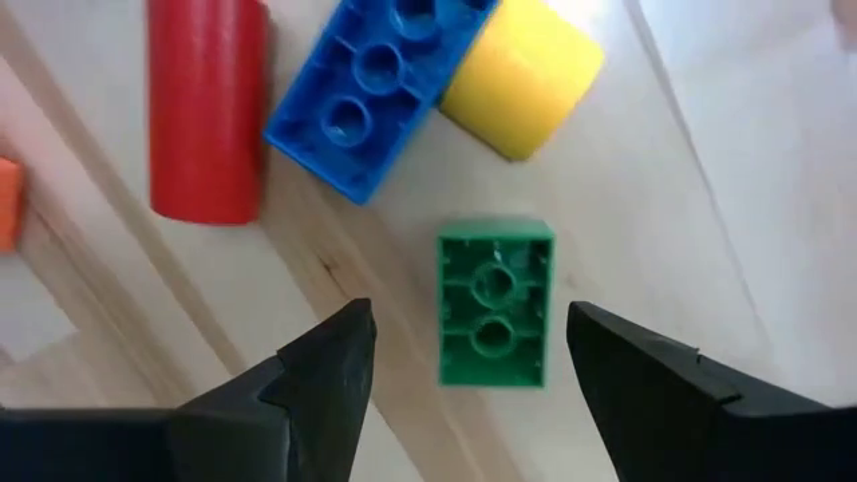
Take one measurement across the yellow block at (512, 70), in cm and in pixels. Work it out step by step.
Actual span ≈ 2.9 cm
Opposite edges: (474, 43), (569, 112)
Apparent span = √((569 - 474)² + (112 - 43)²) = 117 px
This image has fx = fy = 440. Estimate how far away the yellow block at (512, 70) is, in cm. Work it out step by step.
Depth = focal length × actual span / apparent span = 440 × 2.9 / 117 = 10.9 cm
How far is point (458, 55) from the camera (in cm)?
10.3
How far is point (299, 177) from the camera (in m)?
0.139
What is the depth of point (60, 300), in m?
0.159
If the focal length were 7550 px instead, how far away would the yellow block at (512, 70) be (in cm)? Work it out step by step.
Depth = focal length × actual span / apparent span = 7550 × 2.9 / 117 = 187.1 cm
